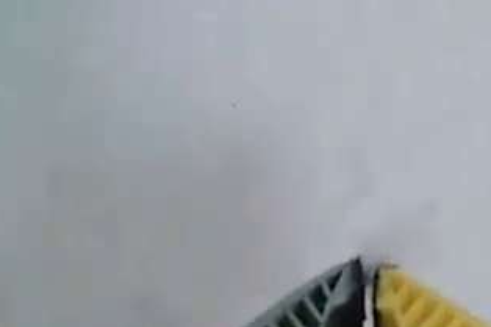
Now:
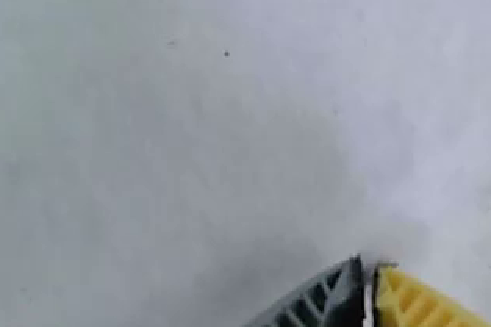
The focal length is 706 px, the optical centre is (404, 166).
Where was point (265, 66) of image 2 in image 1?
[253, 115]
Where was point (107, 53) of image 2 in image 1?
[131, 100]
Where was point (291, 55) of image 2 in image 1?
[275, 108]
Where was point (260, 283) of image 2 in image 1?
[238, 282]
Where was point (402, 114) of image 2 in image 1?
[359, 156]
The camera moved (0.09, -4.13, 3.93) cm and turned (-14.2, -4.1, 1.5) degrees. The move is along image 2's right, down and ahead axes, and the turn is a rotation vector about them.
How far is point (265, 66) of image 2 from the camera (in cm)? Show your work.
Same point in image 1: (253, 115)
Lens distortion: small
Without the rotation = (253, 115) rotated by (14.2, 4.1, -1.5) degrees = (296, -62)
Shift in y = -62 - 66 = -128 px
Pixels from centre = -62 - 166 = -228 px
Depth = (focal length * move down - pixels from centre * move ahead) / shift = (706 * (-4.13) - (-228) * 3.93) / (-128) = (-2915.78 - (-896.04)) / (-128) = -2019.74 / (-128) = 15.8 cm
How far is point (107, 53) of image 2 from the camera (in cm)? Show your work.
Same point in image 1: (131, 100)
Lens distortion: small
Without the rotation = (131, 100) rotated by (14.2, 4.1, -1.5) degrees = (171, -74)
Shift in y = -74 - 53 = -127 px
Pixels from centre = -74 - 166 = -240 px
Depth = (focal length * move down - pixels from centre * move ahead) / shift = (706 * (-4.13) - (-240) * 3.93) / (-127) = (-2915.78 - (-943.2)) / (-127) = -1972.58 / (-127) = 15.5 cm
